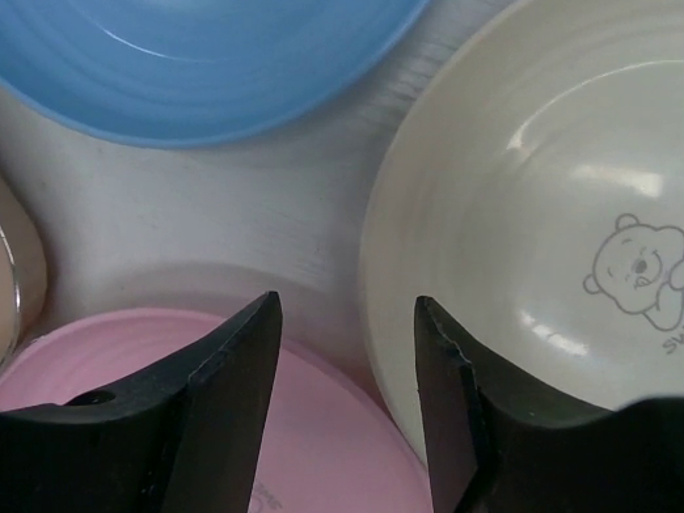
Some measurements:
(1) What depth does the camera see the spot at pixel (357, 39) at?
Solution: 163 millimeters
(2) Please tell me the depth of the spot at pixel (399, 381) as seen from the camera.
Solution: 176 millimeters
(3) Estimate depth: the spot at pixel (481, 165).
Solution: 175 millimeters
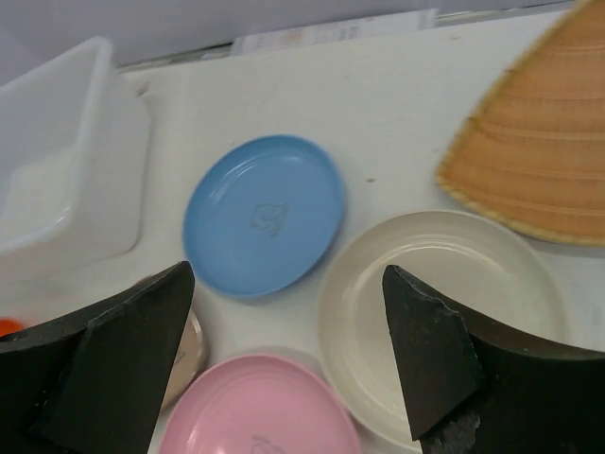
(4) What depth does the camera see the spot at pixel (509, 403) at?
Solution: 60 millimeters
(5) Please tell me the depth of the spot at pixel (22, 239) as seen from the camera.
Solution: 385 millimeters
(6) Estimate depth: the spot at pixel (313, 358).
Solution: 351 millimeters
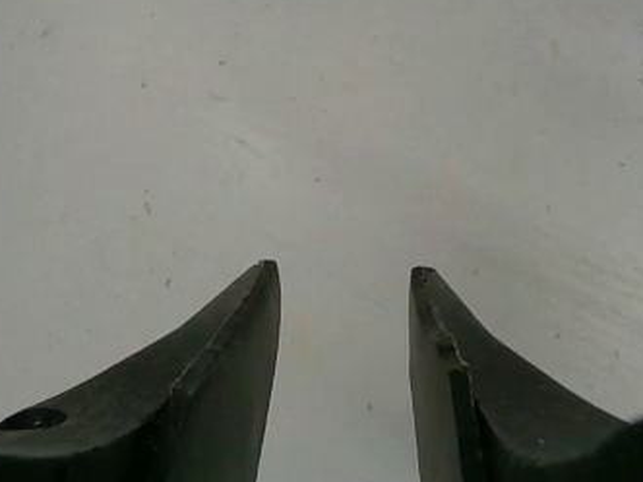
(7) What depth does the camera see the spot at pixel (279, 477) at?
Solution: 268 millimeters
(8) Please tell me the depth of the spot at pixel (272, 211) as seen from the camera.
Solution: 293 millimeters
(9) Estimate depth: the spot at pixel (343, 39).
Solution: 299 millimeters
